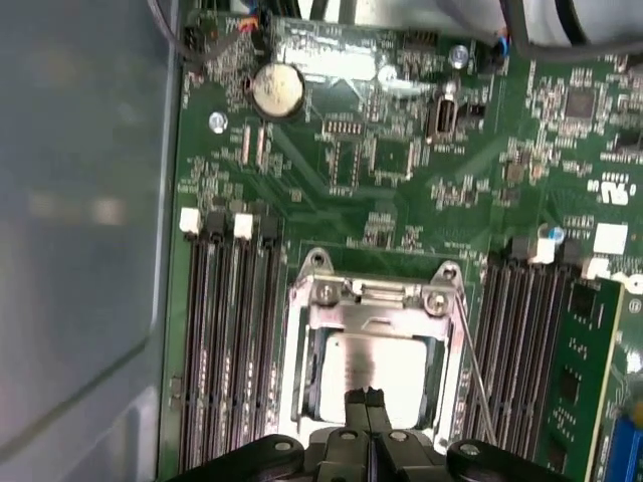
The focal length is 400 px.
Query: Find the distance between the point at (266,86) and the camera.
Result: 15.5 centimetres.
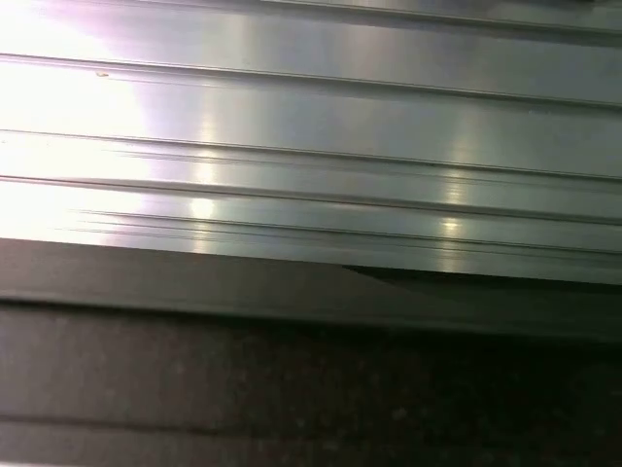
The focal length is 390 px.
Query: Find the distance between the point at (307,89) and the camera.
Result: 20.3 centimetres.
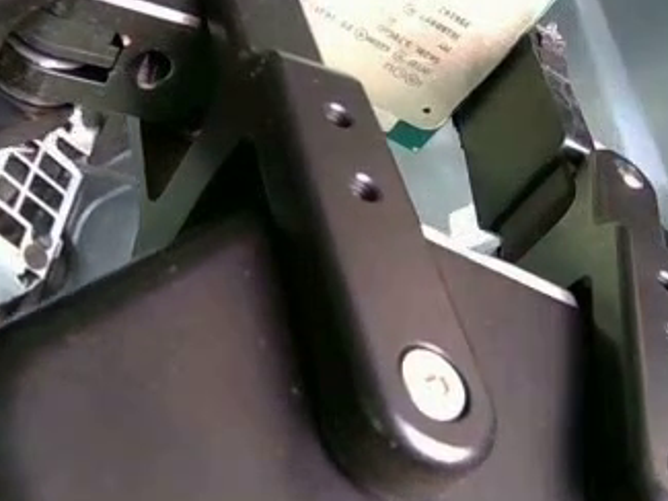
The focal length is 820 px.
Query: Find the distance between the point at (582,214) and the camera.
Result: 11.8 centimetres.
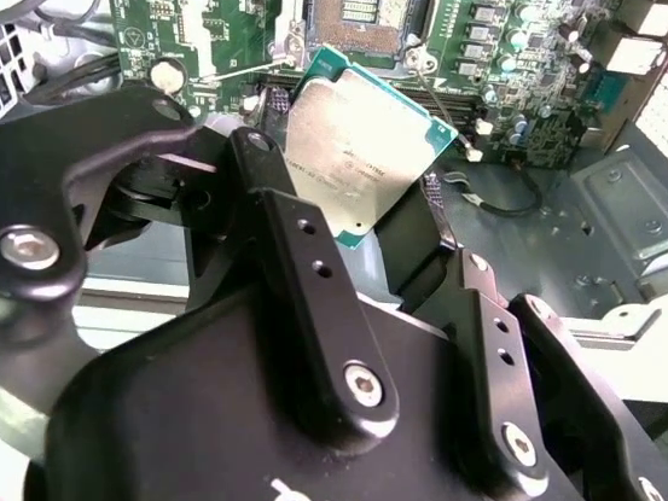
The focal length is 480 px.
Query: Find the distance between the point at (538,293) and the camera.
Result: 25.7 centimetres.
